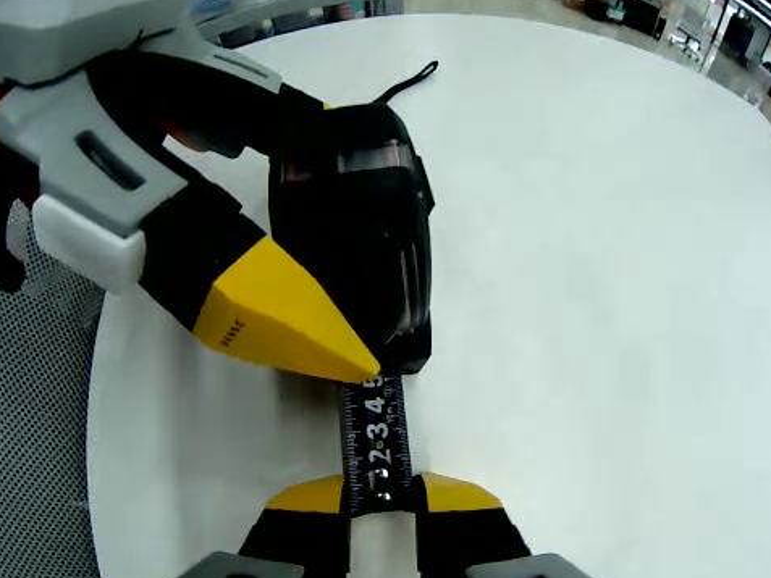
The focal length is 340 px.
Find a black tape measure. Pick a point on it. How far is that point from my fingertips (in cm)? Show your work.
Where the fingertips would meet: pixel (396, 470), depth ≈ 12.5 cm
Black tape measure: pixel (375, 444), depth ≈ 11.3 cm
Ahead = object depth - fingertip depth = 11.3 - 12.5 = -1.2 cm
Right of the fingertips ≈ -0.8 cm
Down from the fingertips ≈ -1.7 cm
Distance = √(ahead² + right² + down²) = √((-1.2)² + (-0.8)² + (-1.7)²) = 2.2 cm
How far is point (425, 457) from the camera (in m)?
0.13
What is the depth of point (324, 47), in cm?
28.4
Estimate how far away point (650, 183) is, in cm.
18.4
